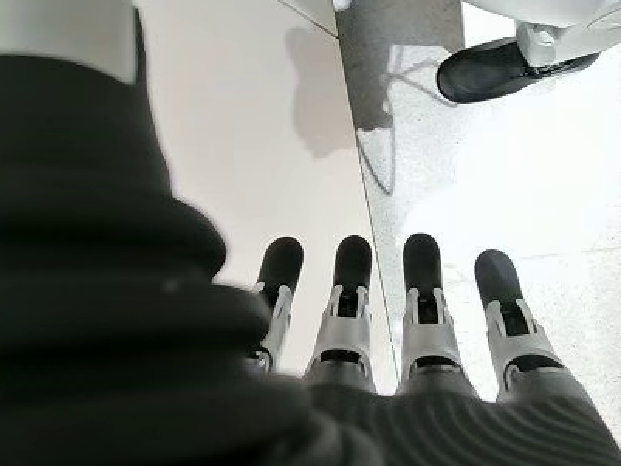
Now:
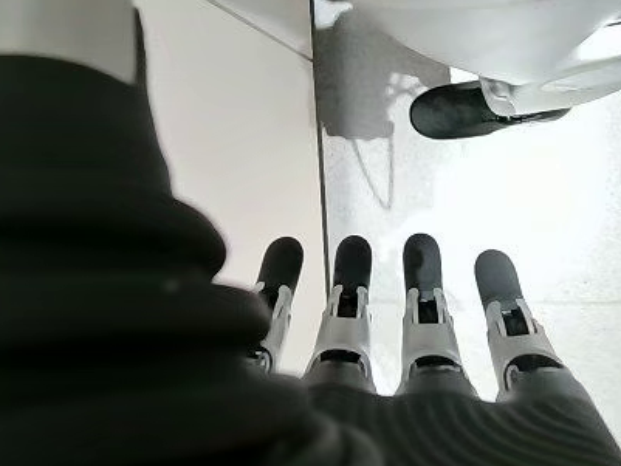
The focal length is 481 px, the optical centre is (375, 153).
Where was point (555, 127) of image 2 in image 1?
[582, 77]
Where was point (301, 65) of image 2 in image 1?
[326, 41]
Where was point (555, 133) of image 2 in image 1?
[582, 83]
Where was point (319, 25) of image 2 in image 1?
[336, 7]
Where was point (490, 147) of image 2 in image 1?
[517, 106]
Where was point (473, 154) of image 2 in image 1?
[500, 115]
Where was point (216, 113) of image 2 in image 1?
[266, 91]
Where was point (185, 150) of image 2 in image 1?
[246, 125]
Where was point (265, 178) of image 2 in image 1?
[313, 153]
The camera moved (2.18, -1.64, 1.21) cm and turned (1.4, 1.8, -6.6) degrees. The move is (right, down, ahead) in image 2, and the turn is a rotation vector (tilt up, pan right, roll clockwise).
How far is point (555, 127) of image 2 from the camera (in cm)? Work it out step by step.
In image 1: (582, 77)
Lens distortion: small
Corrected for the turn = (582, 77) rotated by (-1.4, -1.8, 6.6) degrees = (570, 113)
Shift in x = 570 - 555 = 15 px
Pixels from centre = 570 - 375 = 195 px
Depth = (focal length * move right - pixels from centre * move ahead) / shift = (481 * 2.18 - 195 * 1.21) / 15 = (1048.58 - 235.95) / 15 = 812.63 / 15 = 54.2 cm
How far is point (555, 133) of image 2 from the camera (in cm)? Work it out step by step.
In image 1: (582, 83)
Lens distortion: small
Corrected for the turn = (582, 83) rotated by (-1.4, -1.8, 6.6) degrees = (570, 119)
Shift in x = 570 - 555 = 15 px
Pixels from centre = 570 - 375 = 195 px
Depth = (focal length * move right - pixels from centre * move ahead) / shift = (481 * 2.18 - 195 * 1.21) / 15 = (1048.58 - 235.95) / 15 = 812.63 / 15 = 54.2 cm
